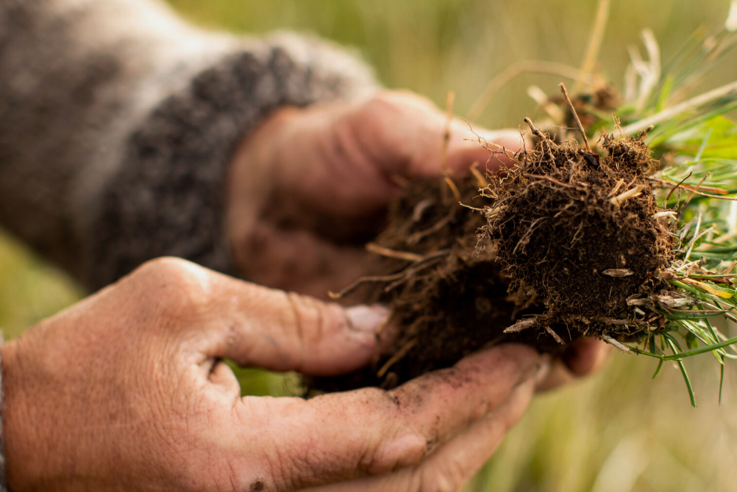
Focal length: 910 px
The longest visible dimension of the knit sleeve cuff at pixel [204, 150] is 10.5 cm.
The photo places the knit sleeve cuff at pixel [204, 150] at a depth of 28.5 cm.
